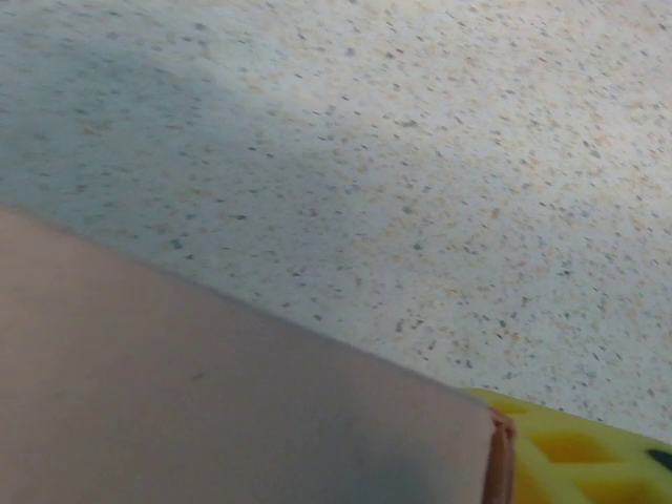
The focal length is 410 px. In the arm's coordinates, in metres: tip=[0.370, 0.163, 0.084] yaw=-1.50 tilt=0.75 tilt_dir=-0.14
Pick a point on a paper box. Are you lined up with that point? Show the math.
Paper box: pixel (211, 399)
Where the gripper would land if lowered straight down: (343, 408)
Offset right in the image ~ -0.025 m
Offset up in the image ~ 0.005 m
Image right, in the arm's axes = (cos(yaw), sin(yaw)) = (cos(-1.50), sin(-1.50)) = (0.071, -0.997)
Image up, in the arm's axes = (-sin(yaw), cos(yaw)) = (0.997, 0.071)
Move = offset right * image right + offset up * image up = -0.025 * (0.071, -0.997) + 0.005 * (0.997, 0.071) = (0.003, 0.025) m
Target = tip + move = (0.370, 0.163) + (0.003, 0.025) = (0.373, 0.188) m
Length of the move = sqrt(0.003**2 + 0.025**2) = 0.025 m
Lined up (within 0.02 m)? 0.025 >= 0.02, so no
